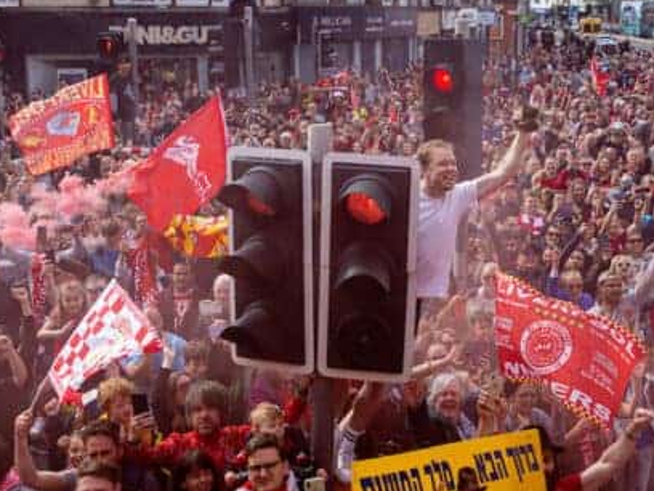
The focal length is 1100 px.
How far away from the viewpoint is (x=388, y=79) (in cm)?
3379

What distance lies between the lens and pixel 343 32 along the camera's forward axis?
37.4 m

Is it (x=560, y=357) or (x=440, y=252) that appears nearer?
(x=440, y=252)

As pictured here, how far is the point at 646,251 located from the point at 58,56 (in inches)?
915

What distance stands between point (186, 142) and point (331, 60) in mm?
28219

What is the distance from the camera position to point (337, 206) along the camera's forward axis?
398 centimetres

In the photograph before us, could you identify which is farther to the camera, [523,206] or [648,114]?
[648,114]

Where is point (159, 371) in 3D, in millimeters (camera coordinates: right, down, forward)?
(-1046, 787, 6935)

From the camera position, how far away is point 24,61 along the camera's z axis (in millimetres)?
29824

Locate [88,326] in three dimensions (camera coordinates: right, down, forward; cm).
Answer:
(-136, 46, 637)

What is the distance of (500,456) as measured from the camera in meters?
4.93

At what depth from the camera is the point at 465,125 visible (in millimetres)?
4801

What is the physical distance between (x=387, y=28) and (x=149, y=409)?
37.1 m

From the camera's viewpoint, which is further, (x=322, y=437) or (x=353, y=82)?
(x=353, y=82)

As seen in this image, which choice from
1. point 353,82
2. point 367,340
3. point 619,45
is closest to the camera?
point 367,340

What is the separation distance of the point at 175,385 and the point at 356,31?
33.0m

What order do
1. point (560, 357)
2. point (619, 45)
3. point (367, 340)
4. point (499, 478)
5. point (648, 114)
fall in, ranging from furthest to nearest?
1. point (619, 45)
2. point (648, 114)
3. point (560, 357)
4. point (499, 478)
5. point (367, 340)

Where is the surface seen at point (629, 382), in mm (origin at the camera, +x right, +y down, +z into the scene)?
(1760, 798, 6355)

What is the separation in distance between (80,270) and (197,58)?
24054 millimetres

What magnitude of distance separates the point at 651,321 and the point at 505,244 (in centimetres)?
176

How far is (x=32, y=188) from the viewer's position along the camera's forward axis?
12.5 m

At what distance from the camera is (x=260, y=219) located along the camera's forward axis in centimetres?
404

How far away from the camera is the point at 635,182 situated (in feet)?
45.2
